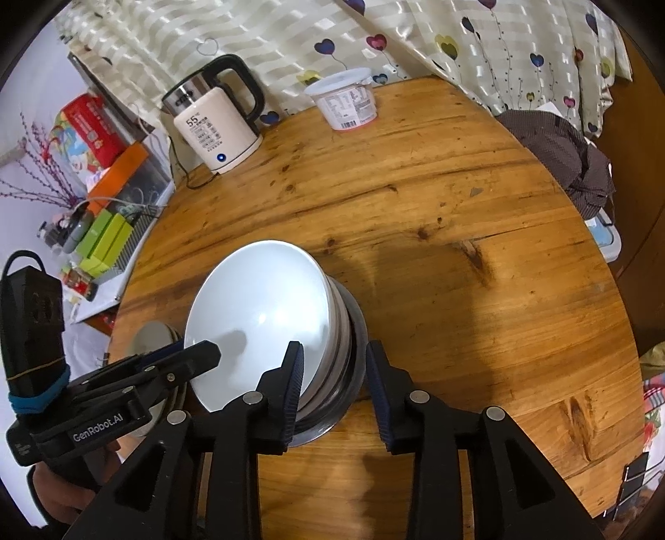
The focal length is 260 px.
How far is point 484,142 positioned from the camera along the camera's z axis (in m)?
0.246

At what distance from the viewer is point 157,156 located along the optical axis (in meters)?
0.657

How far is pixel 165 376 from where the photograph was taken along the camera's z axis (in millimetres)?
119

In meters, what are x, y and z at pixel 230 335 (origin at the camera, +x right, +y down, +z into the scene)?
(-0.072, 0.038, 0.171)

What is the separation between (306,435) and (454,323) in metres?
0.124

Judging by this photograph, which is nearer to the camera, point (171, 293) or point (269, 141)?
point (171, 293)

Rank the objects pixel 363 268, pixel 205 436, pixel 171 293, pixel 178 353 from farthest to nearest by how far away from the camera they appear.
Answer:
pixel 171 293 > pixel 363 268 > pixel 178 353 > pixel 205 436

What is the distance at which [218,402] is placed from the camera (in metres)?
0.133

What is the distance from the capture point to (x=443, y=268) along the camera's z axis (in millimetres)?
192

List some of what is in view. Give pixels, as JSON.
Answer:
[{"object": "dark cloth", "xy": [560, 158]}]

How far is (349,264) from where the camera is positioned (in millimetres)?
231

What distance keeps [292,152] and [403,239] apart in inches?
11.60

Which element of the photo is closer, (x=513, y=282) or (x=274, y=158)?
(x=513, y=282)

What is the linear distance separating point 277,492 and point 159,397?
119mm

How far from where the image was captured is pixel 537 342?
0.132m

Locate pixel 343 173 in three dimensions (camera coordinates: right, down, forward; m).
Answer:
(0.016, -0.140, 0.310)

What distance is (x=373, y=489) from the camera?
12.8cm

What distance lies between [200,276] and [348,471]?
298 mm
